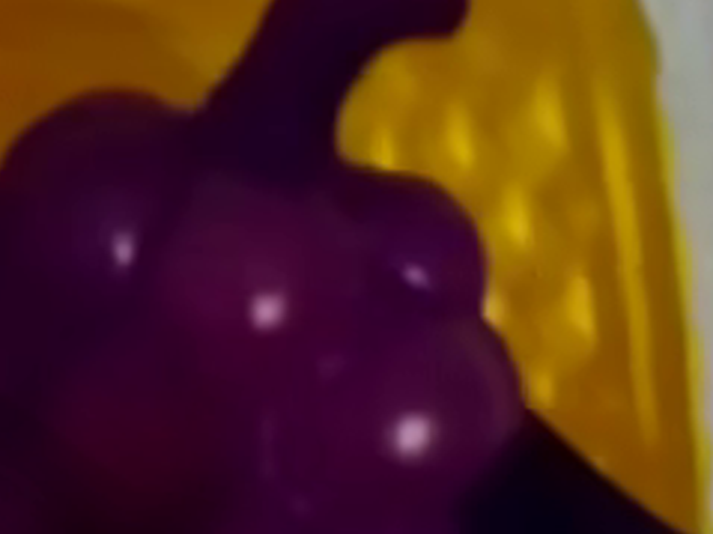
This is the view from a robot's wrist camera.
The point at <469, 88> or the point at <410, 460>, farther from camera? the point at <469, 88>
I'm trying to tell which is farther from the camera, the point at <553, 284> or the point at <687, 138>. the point at <687, 138>
From the camera, how far is the point at <350, 404>? roughly 9.4 cm
What's the camera depth reading for the point at <505, 105>? roughly 18.5 cm
Give me the range from the camera to the point at <648, 466>. roughly 17.5 cm
How far is the point at <648, 466> to the point at <469, 88>? roughly 6.7 cm
